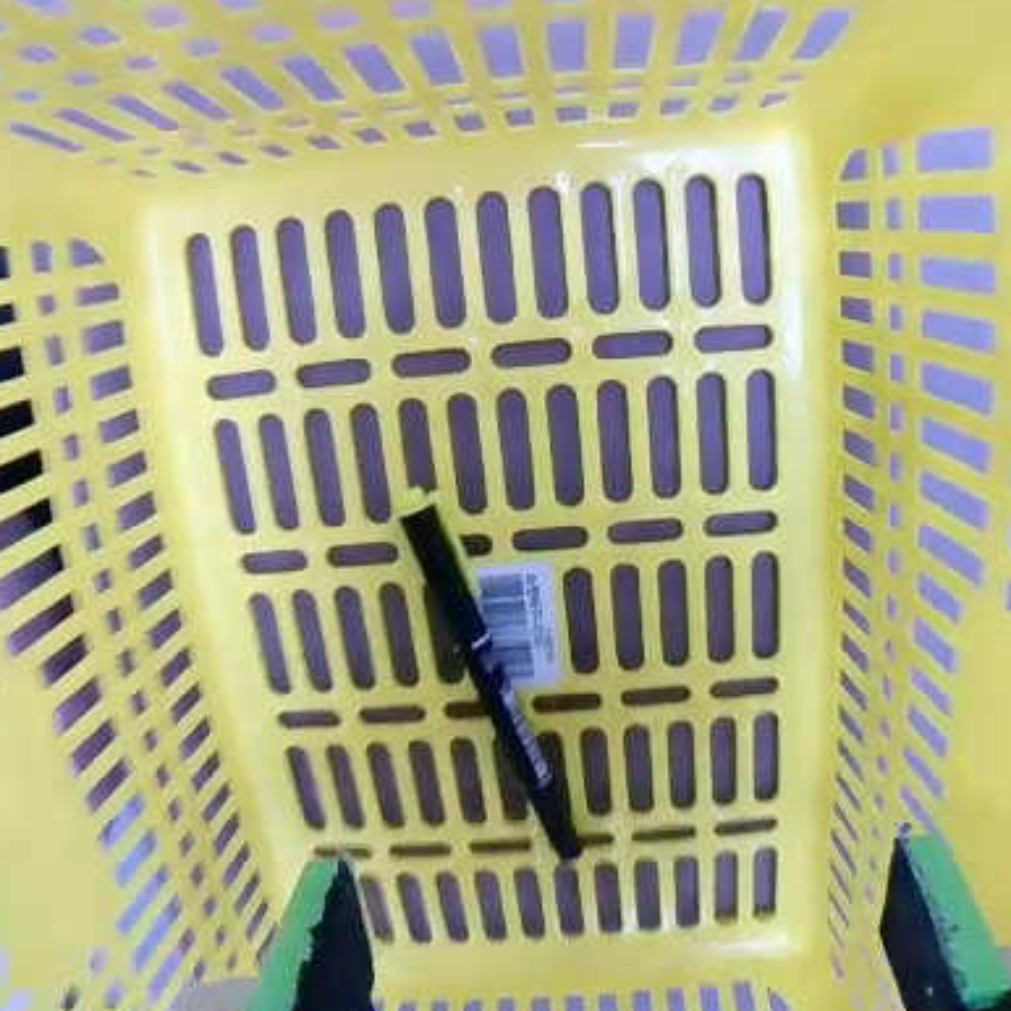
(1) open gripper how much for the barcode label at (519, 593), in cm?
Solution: Best guess: 1.9 cm.
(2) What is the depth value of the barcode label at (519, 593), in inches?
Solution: Approximately 10.9 in.
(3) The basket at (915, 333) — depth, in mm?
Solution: Around 196 mm.
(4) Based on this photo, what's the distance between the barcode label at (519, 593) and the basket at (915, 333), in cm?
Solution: Close to 13.6 cm.
